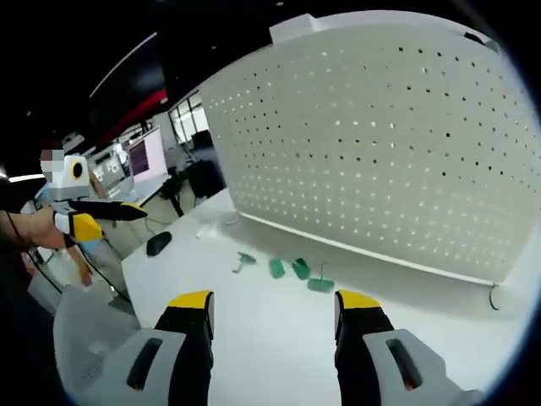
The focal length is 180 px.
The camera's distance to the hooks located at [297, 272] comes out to 29.9 cm.
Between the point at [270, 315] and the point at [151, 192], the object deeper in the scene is the point at [151, 192].
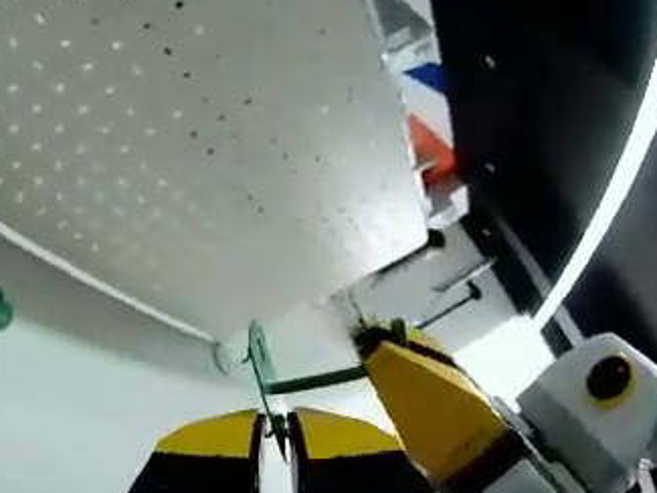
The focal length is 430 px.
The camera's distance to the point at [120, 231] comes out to 38.0 cm.
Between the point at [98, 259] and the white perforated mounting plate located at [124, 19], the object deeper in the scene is the point at [98, 259].
